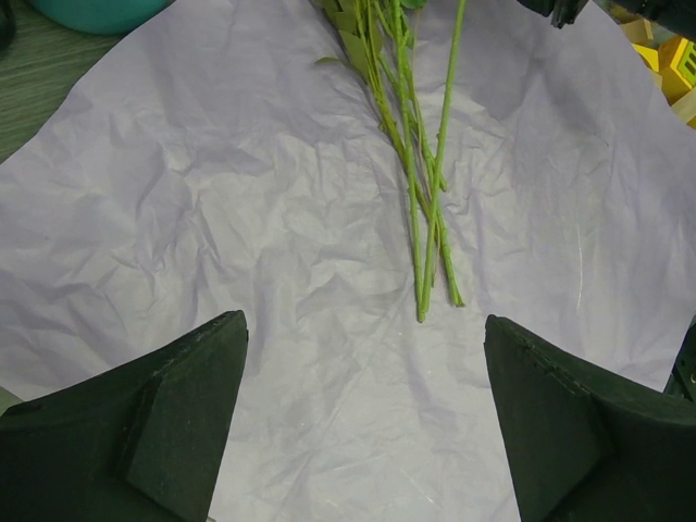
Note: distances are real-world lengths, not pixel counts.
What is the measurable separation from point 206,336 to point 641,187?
479mm

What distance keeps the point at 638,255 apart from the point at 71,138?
0.487 metres

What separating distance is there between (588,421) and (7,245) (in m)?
0.315

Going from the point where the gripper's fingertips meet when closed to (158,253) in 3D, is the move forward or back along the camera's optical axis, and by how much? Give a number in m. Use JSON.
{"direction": "forward", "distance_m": 0.169}

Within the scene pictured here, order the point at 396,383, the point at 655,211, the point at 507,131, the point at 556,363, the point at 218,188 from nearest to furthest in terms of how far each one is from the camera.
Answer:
1. the point at 556,363
2. the point at 218,188
3. the point at 396,383
4. the point at 507,131
5. the point at 655,211

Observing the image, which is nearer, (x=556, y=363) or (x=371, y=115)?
(x=556, y=363)

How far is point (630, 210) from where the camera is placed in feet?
1.461

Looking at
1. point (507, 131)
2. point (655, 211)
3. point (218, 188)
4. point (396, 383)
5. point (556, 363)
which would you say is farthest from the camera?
point (655, 211)

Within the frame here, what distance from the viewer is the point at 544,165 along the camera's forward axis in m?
0.427

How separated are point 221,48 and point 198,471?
31.6 cm

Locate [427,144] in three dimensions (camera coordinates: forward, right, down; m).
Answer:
(0.393, 0.068, -0.099)

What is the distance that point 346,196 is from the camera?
0.371m

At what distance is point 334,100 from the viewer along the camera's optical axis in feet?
1.233

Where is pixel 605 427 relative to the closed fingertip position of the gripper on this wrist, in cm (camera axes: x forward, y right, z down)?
(-7.8, 3.6, 0.7)

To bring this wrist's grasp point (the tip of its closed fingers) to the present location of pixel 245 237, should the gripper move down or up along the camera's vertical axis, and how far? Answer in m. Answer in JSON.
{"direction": "up", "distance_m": 0.035}

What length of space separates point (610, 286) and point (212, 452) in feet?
1.404

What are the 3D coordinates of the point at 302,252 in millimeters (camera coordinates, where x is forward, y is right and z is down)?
(355, -33, -6)

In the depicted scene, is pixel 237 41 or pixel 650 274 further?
pixel 650 274

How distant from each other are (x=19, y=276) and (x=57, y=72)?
140 millimetres

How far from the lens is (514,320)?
411 mm

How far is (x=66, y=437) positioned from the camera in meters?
0.064

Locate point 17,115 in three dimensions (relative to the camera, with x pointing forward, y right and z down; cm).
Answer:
(30.8, -21.0, -9.3)

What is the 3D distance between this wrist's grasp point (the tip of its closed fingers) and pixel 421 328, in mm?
238

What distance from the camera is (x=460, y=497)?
36.7 centimetres

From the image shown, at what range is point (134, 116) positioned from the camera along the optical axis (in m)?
0.303

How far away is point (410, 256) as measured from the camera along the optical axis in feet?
1.261

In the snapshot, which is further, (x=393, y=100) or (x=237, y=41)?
(x=393, y=100)
